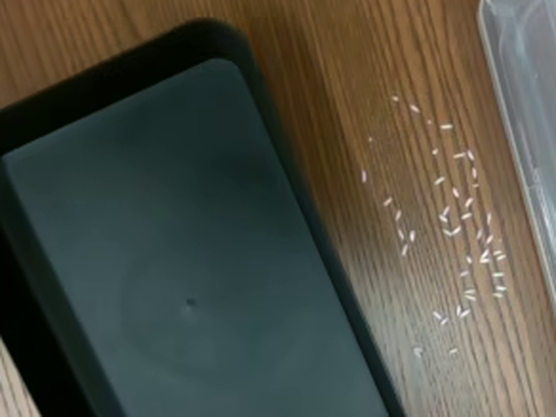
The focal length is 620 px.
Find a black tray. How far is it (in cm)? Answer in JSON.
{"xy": [120, 197], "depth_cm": 36.4}
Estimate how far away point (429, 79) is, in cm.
35.1
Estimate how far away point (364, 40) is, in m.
0.349
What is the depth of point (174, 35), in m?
0.326
